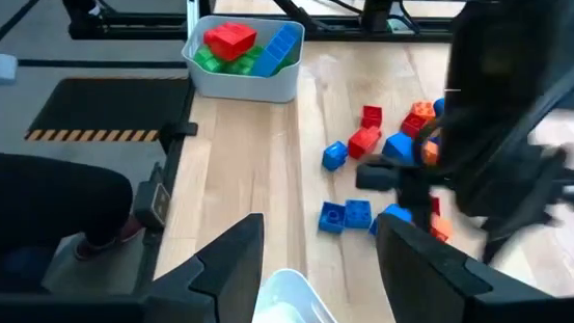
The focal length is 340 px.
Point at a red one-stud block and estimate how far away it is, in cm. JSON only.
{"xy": [363, 140], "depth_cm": 50.5}
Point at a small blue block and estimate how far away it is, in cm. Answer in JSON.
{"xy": [359, 208], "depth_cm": 44.6}
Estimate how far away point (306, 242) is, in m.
0.435
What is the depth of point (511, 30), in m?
0.175
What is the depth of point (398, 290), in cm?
8.8
